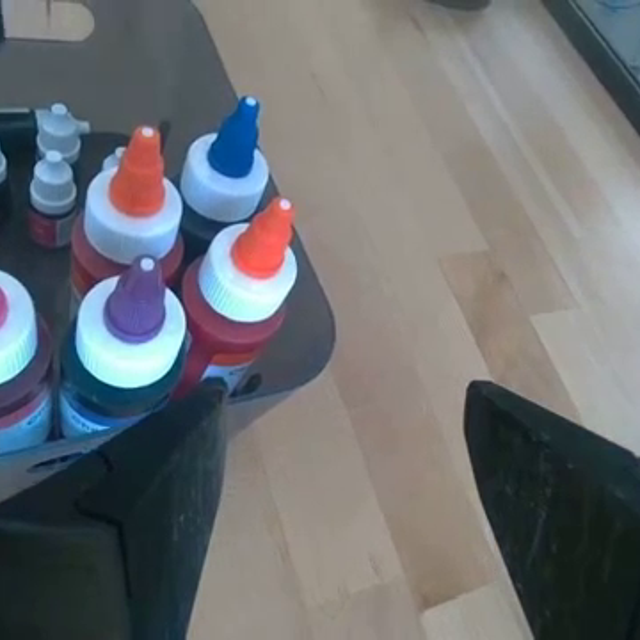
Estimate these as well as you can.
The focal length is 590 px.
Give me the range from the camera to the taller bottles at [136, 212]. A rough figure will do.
~15 cm
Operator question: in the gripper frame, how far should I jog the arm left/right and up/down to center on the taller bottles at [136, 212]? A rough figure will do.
left 5 cm / up 3 cm
